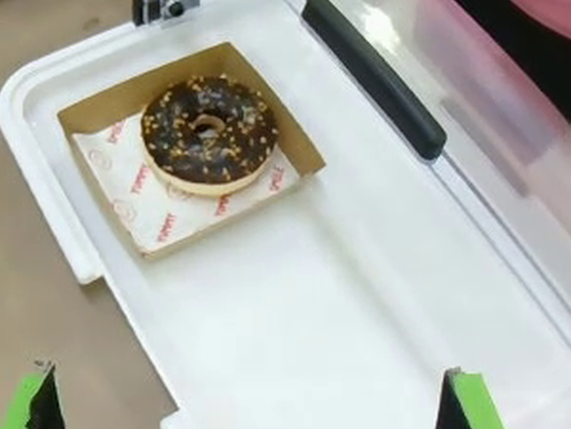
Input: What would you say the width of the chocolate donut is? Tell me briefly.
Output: It measures about 94 mm.
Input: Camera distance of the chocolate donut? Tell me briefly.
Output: Somewhere near 477 mm.
